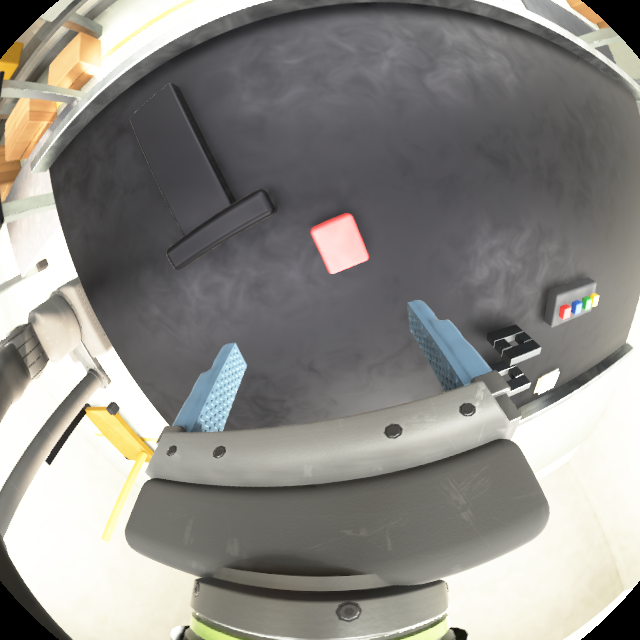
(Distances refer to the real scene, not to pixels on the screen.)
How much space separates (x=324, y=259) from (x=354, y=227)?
0.194ft

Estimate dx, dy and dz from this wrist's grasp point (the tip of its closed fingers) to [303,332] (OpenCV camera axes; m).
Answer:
(-0.028, 0.011, 0.261)

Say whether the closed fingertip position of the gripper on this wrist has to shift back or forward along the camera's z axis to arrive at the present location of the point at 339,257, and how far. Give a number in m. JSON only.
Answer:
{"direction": "forward", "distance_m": 0.172}

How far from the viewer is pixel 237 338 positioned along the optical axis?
422 millimetres

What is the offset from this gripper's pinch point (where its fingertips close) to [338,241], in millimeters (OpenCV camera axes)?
(24, -114, 162)

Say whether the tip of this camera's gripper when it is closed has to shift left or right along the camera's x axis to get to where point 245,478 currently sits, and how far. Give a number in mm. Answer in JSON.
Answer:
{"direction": "left", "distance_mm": 20}

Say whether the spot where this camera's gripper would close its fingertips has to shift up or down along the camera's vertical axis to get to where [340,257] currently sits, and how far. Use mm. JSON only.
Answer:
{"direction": "up", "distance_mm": 94}

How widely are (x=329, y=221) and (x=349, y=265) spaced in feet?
0.216

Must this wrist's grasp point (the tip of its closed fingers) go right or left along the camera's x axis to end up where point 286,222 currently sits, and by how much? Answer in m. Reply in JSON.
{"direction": "left", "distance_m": 0.048}

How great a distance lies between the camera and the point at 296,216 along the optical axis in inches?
12.94

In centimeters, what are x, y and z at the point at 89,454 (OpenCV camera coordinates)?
(-358.6, 209.3, 226.1)

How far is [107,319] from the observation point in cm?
40.7

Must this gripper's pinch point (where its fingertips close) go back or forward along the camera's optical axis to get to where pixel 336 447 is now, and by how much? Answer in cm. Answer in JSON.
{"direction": "back", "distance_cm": 9.7}

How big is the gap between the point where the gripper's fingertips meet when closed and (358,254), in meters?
0.203

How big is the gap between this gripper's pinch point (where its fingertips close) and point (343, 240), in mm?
200

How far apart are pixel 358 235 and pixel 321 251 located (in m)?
0.054

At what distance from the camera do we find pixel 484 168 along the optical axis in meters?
0.279

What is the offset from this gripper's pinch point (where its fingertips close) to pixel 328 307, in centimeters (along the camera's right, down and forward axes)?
(1.3, -3.0, 23.9)

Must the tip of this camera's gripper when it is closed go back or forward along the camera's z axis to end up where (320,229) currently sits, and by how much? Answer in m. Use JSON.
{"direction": "forward", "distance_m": 0.155}

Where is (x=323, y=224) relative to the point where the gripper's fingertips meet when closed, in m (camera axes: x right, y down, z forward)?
(0.004, -0.135, 0.154)
